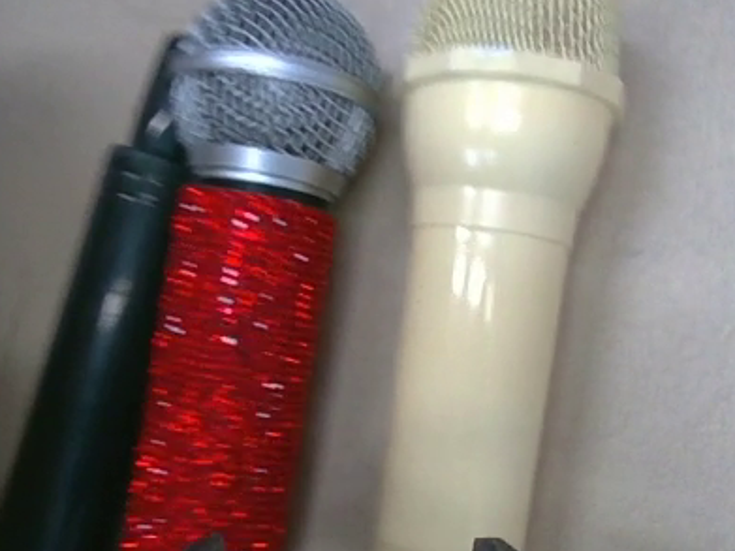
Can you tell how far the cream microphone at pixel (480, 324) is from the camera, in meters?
0.168 m
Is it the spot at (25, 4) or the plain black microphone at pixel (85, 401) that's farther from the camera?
the spot at (25, 4)
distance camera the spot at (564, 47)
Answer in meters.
0.163 m
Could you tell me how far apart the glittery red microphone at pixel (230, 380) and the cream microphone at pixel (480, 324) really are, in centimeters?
5.8 cm
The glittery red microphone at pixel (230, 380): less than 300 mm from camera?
yes
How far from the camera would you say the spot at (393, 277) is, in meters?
0.213 m
